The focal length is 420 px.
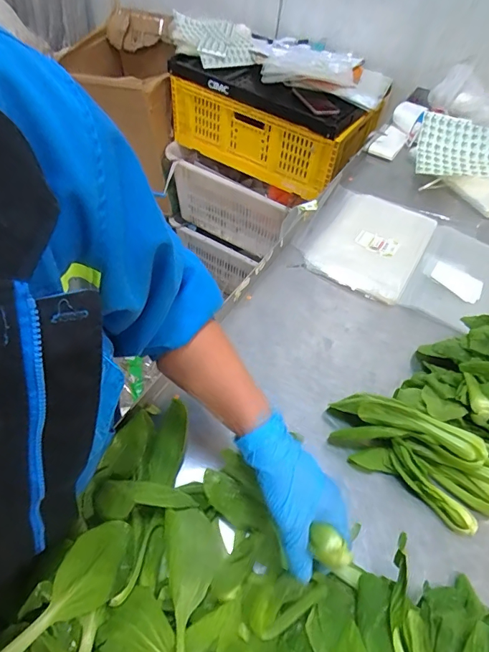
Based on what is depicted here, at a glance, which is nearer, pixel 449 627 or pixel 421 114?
pixel 449 627

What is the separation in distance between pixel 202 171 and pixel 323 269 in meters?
0.810

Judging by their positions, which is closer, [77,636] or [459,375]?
[77,636]

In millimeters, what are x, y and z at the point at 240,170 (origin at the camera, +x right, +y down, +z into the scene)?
(-13, -530, 1443)

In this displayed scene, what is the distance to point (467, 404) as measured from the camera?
22.28 inches

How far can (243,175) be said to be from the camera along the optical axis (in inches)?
57.63

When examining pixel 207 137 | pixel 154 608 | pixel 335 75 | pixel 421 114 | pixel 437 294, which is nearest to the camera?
pixel 154 608

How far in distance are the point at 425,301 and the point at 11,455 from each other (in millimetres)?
677

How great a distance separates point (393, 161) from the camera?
1028 millimetres

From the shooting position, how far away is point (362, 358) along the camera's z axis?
671mm

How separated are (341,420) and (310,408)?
4.7 centimetres

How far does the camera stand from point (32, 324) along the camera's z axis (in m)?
0.218

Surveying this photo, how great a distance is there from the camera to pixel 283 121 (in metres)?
1.230

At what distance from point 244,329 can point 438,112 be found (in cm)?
82.9

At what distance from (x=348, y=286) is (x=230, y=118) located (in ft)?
2.807

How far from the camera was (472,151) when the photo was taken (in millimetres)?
1044

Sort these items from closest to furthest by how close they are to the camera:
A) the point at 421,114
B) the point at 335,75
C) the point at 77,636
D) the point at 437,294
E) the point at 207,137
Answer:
the point at 77,636 → the point at 437,294 → the point at 421,114 → the point at 335,75 → the point at 207,137

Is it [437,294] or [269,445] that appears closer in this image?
[269,445]

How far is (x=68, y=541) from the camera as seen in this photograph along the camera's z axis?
0.414m

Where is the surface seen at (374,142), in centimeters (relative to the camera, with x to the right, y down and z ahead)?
(32.1, -45.3, 104.7)

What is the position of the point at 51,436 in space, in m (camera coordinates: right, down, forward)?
(-0.127, 0.073, 0.279)

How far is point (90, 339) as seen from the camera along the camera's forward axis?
9.93 inches

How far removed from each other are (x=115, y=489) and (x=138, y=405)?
0.138 meters
